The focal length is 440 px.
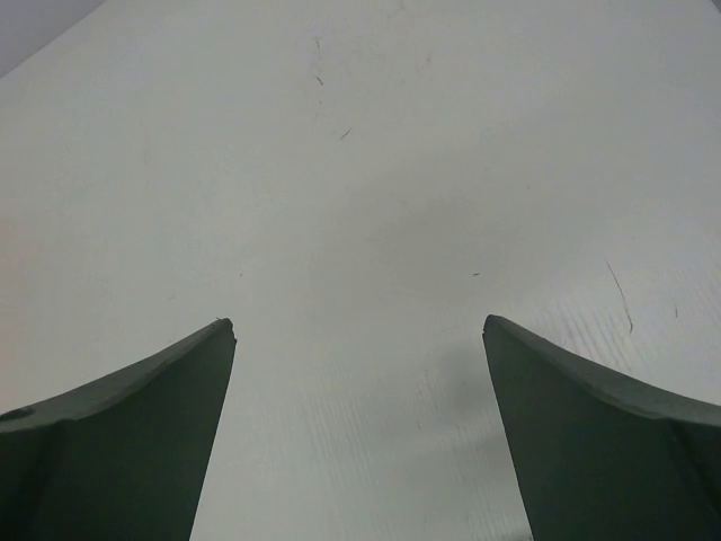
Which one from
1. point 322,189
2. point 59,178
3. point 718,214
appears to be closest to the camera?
point 718,214

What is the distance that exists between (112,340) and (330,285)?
264mm

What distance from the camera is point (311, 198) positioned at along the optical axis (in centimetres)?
40.7

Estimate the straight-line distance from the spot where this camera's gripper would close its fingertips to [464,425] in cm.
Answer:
20.4

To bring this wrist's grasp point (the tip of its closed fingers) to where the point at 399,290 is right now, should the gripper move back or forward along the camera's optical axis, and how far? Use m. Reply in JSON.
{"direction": "forward", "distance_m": 0.204}

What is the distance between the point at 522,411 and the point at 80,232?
563mm

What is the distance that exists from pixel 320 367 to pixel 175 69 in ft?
1.367

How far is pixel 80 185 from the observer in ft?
1.762

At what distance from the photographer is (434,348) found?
0.334 meters

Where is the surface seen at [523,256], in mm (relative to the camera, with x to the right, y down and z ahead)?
(119, -15, 323)

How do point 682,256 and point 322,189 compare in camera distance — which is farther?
point 322,189

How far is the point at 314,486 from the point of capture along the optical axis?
34.8 centimetres

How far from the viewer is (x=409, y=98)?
0.394 m

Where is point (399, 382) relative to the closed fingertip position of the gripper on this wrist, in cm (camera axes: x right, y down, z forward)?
(3.0, 6.6, 18.9)

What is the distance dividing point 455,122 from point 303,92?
170mm

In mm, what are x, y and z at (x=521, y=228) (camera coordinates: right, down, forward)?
(119, -36, 327)

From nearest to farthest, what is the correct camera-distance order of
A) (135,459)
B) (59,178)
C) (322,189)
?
1. (135,459)
2. (322,189)
3. (59,178)

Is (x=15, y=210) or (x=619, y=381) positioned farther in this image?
(x=15, y=210)

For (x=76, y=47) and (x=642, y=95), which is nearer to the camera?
(x=642, y=95)

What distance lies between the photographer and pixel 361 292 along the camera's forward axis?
1.198ft

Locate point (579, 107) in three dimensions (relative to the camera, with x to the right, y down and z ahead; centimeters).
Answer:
(16.8, -13.0, 33.3)

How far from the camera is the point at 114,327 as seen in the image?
0.465 metres

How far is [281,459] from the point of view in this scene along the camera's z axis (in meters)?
0.364

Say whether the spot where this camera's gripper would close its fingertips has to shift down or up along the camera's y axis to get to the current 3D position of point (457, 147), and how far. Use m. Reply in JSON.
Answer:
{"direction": "up", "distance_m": 0.125}

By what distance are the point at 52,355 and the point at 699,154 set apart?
2.112 feet

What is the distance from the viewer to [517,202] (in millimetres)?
332

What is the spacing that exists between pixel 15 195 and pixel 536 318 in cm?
66.8
